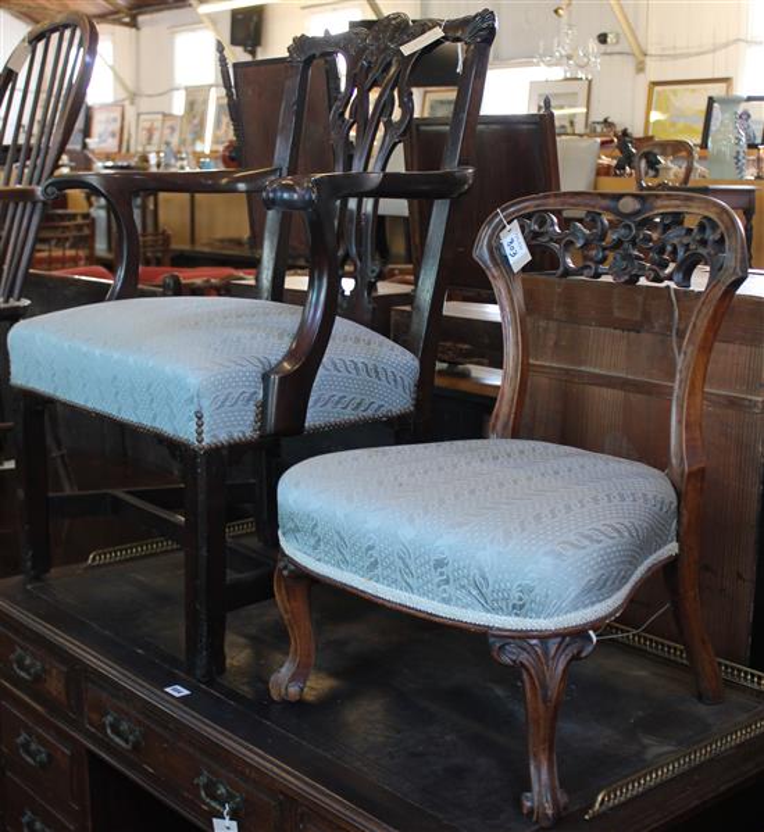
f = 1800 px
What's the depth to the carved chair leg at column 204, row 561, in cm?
273.6 cm

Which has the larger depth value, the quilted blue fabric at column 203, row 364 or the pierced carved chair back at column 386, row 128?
The pierced carved chair back

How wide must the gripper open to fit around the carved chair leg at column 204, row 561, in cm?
5.5 cm

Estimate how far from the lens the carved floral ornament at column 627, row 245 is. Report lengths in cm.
266.2 cm

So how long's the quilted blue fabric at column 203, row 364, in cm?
63.1 cm

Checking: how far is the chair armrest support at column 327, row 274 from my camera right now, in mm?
2694 mm

